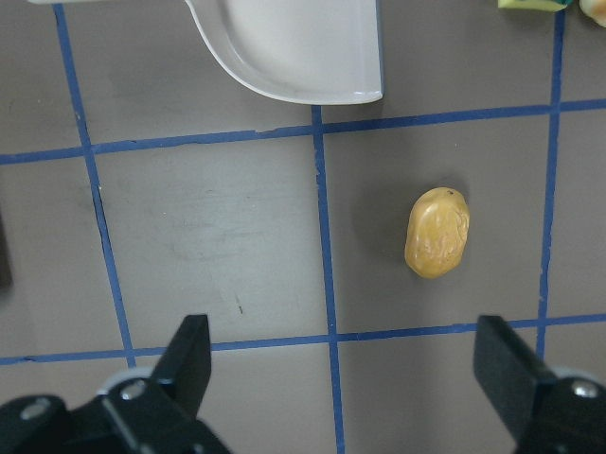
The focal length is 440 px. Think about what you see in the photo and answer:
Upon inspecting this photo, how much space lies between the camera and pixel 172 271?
47.2 cm

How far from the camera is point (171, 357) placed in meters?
0.11

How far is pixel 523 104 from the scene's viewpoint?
44.4 centimetres

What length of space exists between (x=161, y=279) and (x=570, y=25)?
1.617 ft

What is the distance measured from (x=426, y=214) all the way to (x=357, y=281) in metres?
0.10

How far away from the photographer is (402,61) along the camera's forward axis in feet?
1.42

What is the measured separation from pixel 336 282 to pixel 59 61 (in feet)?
1.17

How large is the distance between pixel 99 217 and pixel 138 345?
0.15 meters

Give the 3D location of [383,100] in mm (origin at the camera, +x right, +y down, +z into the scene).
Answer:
(76, -126, 440)

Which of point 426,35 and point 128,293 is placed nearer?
point 426,35

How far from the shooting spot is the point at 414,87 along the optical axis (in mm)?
438

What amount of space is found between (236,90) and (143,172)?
127 mm

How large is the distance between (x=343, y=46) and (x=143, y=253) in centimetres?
29.6

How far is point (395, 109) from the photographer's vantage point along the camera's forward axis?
1.450 ft

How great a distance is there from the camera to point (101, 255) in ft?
1.54

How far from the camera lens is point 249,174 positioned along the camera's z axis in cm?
45.5

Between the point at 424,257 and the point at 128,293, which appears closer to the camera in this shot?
the point at 424,257

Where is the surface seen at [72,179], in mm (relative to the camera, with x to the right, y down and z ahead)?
(-242, -48, 450)

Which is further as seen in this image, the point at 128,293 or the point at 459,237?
the point at 128,293

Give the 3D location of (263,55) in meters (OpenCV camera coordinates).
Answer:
(-0.043, -0.168, 0.430)

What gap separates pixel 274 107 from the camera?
0.45 meters
